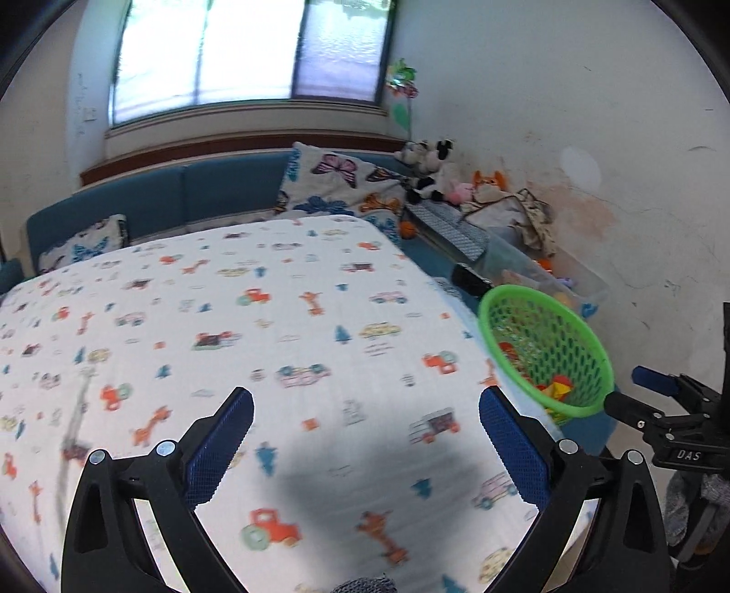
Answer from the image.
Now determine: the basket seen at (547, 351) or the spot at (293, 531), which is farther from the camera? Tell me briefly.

The basket seen at (547, 351) is deeper.

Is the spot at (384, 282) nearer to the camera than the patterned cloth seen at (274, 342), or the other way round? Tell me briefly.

The nearer one is the patterned cloth seen at (274, 342).

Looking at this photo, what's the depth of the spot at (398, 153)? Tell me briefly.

Depth: 1324 millimeters.

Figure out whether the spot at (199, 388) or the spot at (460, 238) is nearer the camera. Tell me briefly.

The spot at (199, 388) is closer.

